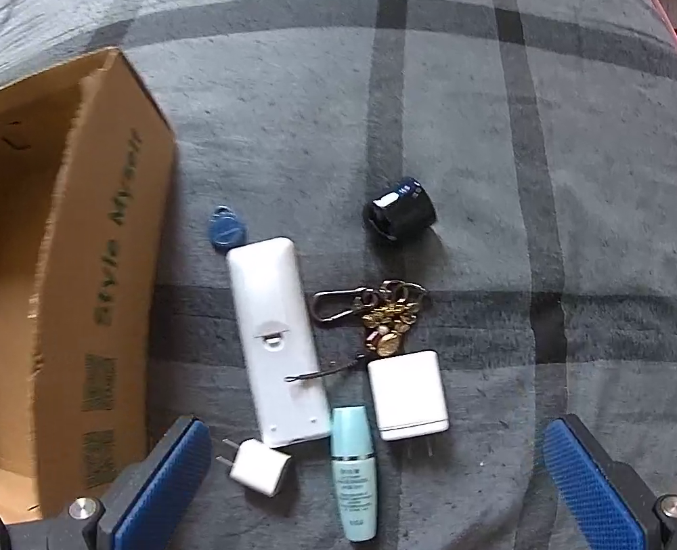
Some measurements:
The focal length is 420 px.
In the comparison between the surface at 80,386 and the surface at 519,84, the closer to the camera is the surface at 80,386.
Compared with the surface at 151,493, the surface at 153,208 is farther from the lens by 7.9 inches.
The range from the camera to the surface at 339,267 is 11.2 inches.
